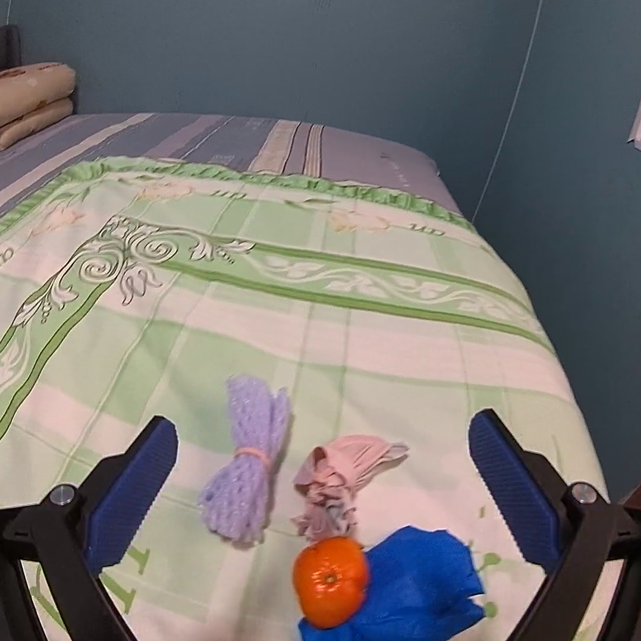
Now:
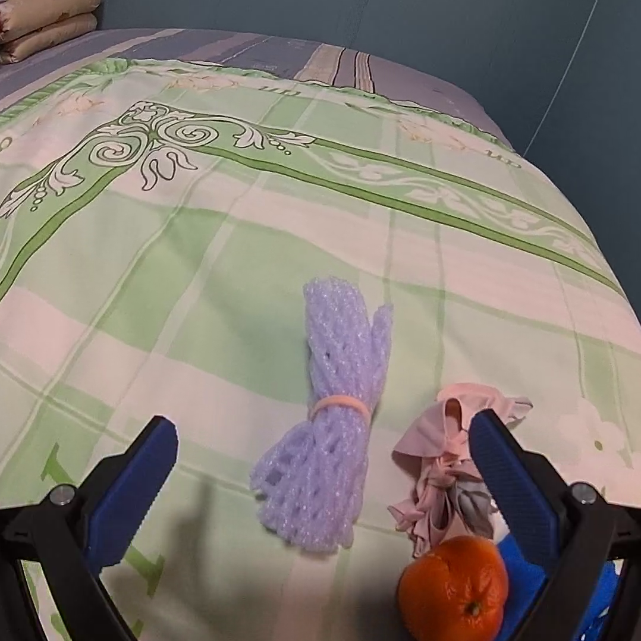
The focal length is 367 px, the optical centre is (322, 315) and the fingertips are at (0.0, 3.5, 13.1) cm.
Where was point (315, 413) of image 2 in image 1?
[234, 459]
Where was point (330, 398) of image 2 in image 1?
[240, 449]
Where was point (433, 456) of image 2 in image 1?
[307, 484]
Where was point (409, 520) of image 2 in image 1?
[302, 526]
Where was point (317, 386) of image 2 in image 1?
[236, 443]
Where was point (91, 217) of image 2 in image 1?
[86, 328]
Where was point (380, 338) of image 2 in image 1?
[278, 410]
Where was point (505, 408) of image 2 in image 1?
[380, 451]
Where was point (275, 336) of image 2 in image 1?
[215, 411]
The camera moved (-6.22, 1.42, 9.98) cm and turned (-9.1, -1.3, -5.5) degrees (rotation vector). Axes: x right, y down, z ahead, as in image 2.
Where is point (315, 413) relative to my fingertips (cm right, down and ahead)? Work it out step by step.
In image 1: (234, 459)
Lens distortion: too large to triangulate
Estimated depth ≈ 15.0 cm
Right of the camera = (x − centre x) × depth / focal length = (315 − 322) × 15.0 / 367 = -0.3 cm
Down from the camera = (y − centre y) × depth / focal length = (413 − 315) × 15.0 / 367 = 4.0 cm
From the fingertips = (right, down, depth) − fingertips = (-0.3, 4.0, 15.0) − (0.0, 3.5, 13.1) = (-0.3, 0.5, 1.9) cm
Between the fingers? no
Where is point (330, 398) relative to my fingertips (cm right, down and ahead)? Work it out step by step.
In image 1: (240, 449)
Lens distortion: too large to triangulate
Estimated depth ≈ 15.3 cm
Right of the camera = (x − centre x) × depth / focal length = (330 − 322) × 15.3 / 367 = 0.3 cm
Down from the camera = (y − centre y) × depth / focal length = (398 − 315) × 15.3 / 367 = 3.5 cm
From the fingertips = (right, down, depth) − fingertips = (0.3, 3.5, 15.3) − (0.0, 3.5, 13.1) = (0.3, 0.0, 2.2) cm
Between the fingers? no
